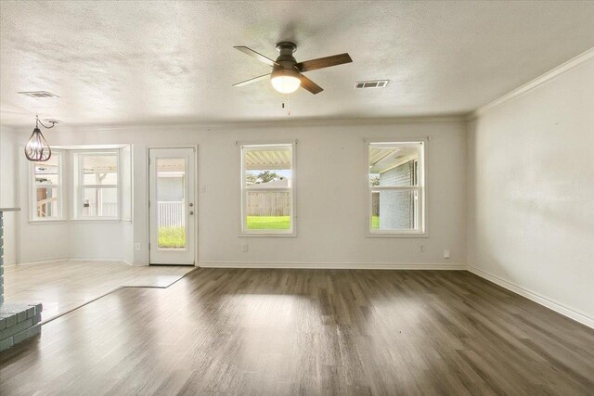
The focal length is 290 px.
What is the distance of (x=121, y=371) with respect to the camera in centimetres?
207

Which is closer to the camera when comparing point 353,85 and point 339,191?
point 353,85

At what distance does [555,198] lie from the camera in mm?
3246

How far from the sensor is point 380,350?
2365 millimetres

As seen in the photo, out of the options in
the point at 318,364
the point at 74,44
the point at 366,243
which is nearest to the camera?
the point at 318,364

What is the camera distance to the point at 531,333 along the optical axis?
2664mm

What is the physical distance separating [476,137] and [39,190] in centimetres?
808

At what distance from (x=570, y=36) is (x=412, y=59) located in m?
1.24

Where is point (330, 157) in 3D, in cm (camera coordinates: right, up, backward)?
(60, 72, -521)

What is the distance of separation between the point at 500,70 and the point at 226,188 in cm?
427

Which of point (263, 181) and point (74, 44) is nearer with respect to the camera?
point (74, 44)

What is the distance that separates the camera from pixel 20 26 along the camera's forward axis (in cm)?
228

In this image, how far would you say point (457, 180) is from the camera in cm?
506

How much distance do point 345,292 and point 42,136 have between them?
18.3ft

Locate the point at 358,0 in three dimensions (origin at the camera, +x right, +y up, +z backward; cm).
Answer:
(42, 136, -202)

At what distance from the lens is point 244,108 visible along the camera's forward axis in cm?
445

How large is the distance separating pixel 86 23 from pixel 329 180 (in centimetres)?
382

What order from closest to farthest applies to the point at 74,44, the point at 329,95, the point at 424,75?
the point at 74,44 < the point at 424,75 < the point at 329,95

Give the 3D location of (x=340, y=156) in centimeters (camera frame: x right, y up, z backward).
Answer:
(76, 74, -520)

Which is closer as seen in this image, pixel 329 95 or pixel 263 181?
pixel 329 95

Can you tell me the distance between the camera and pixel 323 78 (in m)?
3.31

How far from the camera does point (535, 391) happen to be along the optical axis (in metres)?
1.85

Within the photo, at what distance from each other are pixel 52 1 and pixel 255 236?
4003 mm
